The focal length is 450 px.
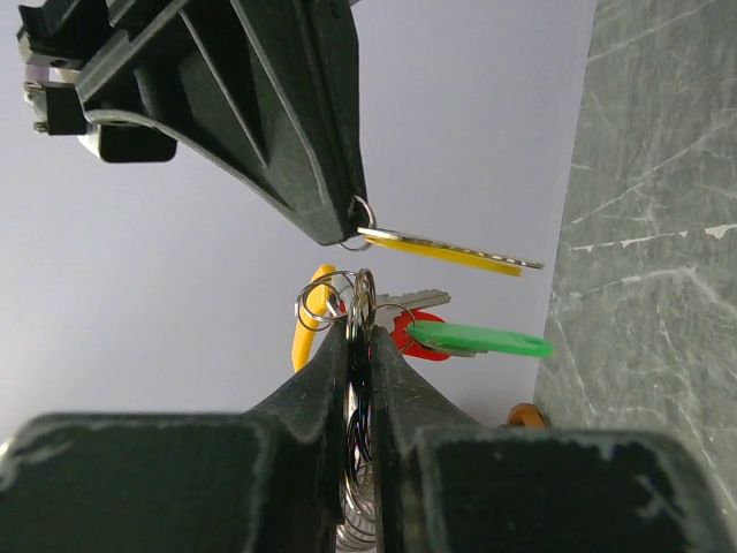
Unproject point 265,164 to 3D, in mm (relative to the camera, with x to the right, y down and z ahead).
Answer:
(-32, -37, 143)

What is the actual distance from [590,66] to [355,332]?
2.157 ft

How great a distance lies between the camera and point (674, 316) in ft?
1.24

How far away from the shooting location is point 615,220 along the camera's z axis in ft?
1.62

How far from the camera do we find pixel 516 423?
1.903ft

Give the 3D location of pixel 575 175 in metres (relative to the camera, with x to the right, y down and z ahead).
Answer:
(0.284, -0.142, 0.613)

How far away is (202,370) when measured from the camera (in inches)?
25.07

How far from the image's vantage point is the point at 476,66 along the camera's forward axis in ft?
2.12

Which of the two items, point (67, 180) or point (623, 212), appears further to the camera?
point (67, 180)

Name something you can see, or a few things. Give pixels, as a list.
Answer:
- keyring (362, 295)
- yellow-tagged key (449, 248)

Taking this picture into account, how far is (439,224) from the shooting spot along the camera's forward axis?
0.65 m

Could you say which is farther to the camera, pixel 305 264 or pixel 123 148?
pixel 305 264

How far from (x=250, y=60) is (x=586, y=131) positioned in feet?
1.91

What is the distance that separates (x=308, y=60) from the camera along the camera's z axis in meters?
0.13

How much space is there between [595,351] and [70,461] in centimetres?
53.6

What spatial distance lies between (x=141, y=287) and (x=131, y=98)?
0.52 meters

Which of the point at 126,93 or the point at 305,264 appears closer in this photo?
the point at 126,93

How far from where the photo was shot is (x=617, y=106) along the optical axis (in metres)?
0.53
